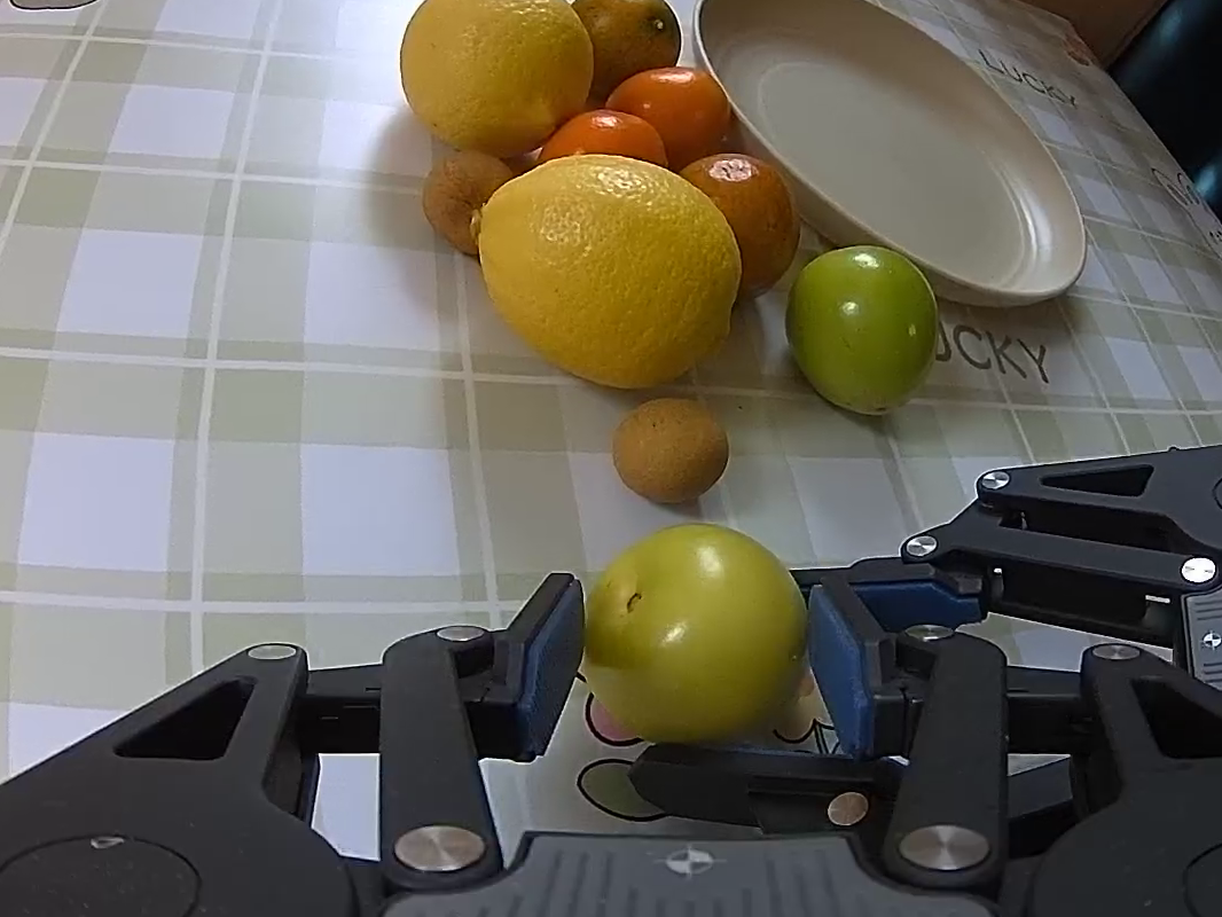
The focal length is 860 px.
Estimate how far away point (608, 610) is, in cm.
14.8
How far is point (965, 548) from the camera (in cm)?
17.9
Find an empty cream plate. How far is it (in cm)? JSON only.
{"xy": [1031, 260], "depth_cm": 34.4}
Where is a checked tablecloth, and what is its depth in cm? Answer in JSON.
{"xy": [134, 306], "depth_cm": 17.4}
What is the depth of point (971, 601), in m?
0.176
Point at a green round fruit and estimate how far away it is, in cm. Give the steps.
Location: (696, 629)
Endpoints: (694, 525), (694, 742)
Size in the image = 742 − 525 = 217 px
Actual size ≈ 3.9 cm
Distance from the camera = focal length × actual size ÷ size in the image = 860 × 3.9 ÷ 217 = 15.5 cm
